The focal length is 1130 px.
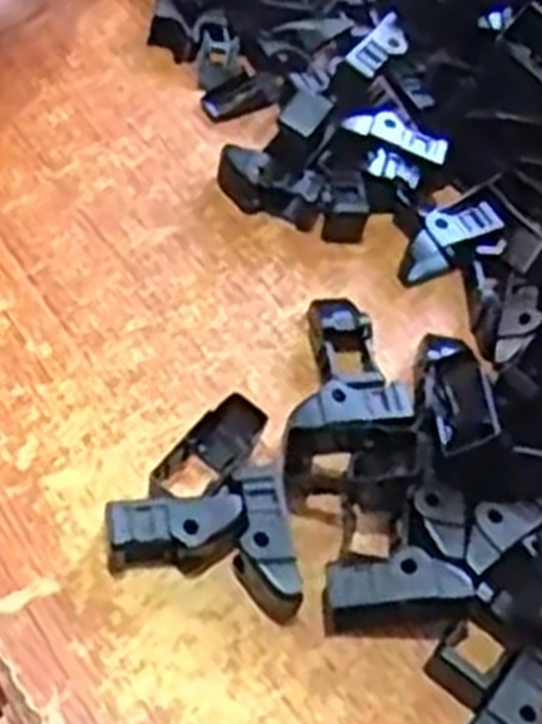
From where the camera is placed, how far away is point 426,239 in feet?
1.639

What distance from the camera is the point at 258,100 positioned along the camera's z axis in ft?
1.784

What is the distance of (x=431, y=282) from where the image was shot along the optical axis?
51.0cm

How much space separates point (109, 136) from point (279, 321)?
124 millimetres

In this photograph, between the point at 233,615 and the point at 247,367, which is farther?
the point at 247,367

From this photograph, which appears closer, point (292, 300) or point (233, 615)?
point (233, 615)

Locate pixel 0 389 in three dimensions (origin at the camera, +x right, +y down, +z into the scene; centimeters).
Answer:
(-10.7, 1.0, 44.7)

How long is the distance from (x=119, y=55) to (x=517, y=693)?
1.109ft

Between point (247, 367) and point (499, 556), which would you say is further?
point (247, 367)

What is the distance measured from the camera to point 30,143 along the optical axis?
51.1 cm

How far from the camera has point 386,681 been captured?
0.418m

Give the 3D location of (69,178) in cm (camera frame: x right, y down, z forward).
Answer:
(-9.2, -8.4, 50.8)

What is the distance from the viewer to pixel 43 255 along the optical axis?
1.587ft

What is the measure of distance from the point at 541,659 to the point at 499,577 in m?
0.031

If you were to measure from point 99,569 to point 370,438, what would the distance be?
0.109 meters

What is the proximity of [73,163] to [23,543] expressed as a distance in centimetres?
18.2

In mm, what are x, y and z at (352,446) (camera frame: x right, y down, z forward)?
(30, 30, 436)

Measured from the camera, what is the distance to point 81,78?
1.766ft

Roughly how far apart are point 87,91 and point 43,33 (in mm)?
40

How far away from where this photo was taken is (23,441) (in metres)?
0.439

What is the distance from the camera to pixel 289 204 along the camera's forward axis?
20.28 inches
